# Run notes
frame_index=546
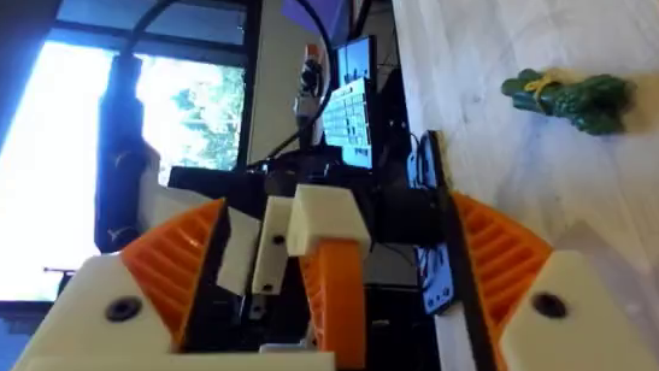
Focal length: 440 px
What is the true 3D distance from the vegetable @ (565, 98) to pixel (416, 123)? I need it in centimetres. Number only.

31.9

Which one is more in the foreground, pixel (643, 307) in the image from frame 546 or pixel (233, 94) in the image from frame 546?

pixel (643, 307) in the image from frame 546

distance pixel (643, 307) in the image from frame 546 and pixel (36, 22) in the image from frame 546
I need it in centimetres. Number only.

314.1

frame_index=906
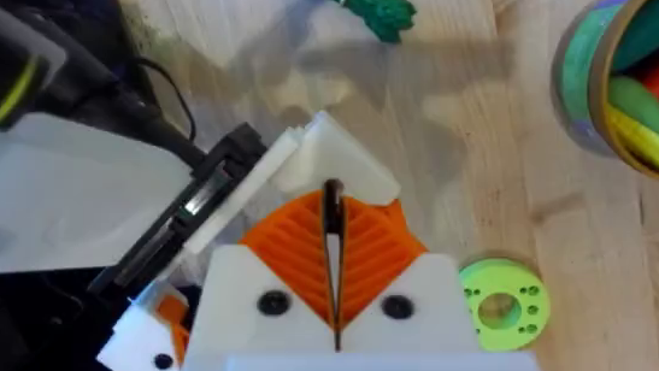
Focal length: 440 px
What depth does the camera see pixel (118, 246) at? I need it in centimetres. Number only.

18.9

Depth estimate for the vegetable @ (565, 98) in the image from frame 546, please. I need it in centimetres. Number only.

25.7

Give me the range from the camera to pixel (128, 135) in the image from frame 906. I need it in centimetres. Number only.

19.7

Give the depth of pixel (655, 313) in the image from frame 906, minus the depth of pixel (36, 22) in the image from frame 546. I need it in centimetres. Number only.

-214.6

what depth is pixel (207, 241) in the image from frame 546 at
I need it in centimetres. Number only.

14.3

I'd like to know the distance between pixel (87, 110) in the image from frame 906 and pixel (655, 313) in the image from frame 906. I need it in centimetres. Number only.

48.1

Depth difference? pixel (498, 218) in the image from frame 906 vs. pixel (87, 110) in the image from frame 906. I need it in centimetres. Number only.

20.0

